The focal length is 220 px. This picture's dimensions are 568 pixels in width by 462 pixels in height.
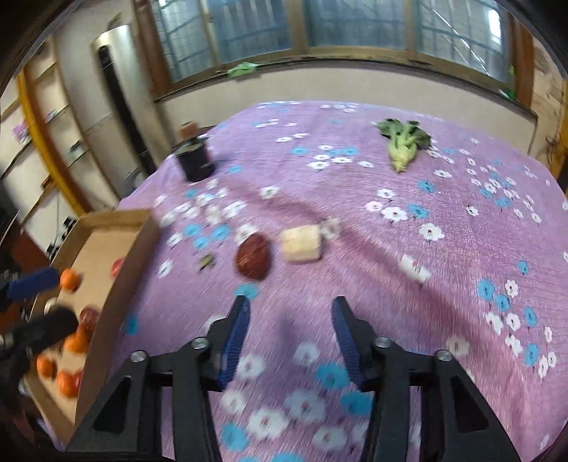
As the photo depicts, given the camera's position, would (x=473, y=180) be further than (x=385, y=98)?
No

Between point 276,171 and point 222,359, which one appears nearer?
point 222,359

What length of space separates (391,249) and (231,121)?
1.686ft

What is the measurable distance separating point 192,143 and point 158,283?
0.225 metres

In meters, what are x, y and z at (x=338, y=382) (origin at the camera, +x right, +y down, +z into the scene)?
(0.032, 0.091, 0.122)

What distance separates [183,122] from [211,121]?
1.118 ft

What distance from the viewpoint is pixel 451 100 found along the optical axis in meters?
0.673

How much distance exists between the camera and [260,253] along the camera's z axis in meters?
0.179

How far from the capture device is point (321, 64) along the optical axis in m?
0.856

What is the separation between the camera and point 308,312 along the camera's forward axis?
0.158 metres

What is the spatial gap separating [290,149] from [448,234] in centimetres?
26.0

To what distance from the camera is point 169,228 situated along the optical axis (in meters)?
0.249

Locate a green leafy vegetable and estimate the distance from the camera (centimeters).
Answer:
(403, 146), 25.5 centimeters

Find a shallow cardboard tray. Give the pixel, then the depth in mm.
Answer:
(107, 217), 235 mm

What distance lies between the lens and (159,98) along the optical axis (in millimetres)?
1340

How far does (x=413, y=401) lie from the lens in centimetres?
10.1

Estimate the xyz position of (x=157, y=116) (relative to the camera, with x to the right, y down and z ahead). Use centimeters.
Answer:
(-112.1, -108.4, 136.4)

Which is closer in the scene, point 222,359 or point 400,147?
point 222,359

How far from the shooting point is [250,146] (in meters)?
0.362

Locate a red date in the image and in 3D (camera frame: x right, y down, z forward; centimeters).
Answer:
(254, 261), at (-2.8, 1.3, 17.4)

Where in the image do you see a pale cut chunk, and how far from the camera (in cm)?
(302, 243), 17.3 cm
